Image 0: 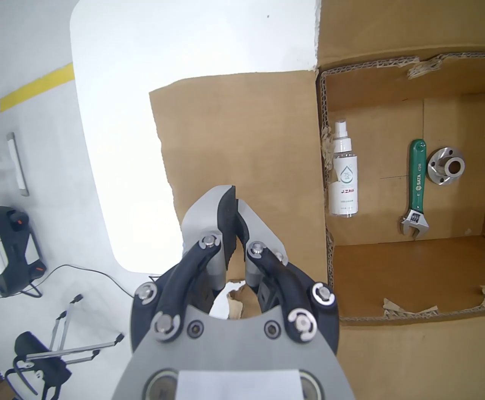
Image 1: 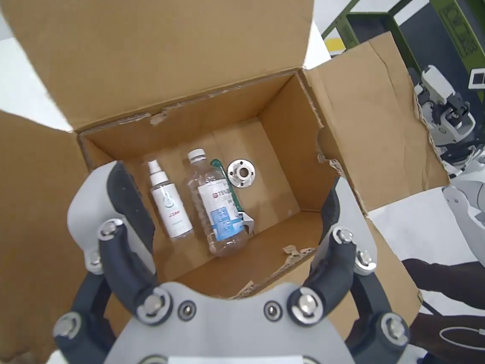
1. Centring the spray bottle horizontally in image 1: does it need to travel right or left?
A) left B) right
B
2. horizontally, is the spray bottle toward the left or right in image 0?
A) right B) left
A
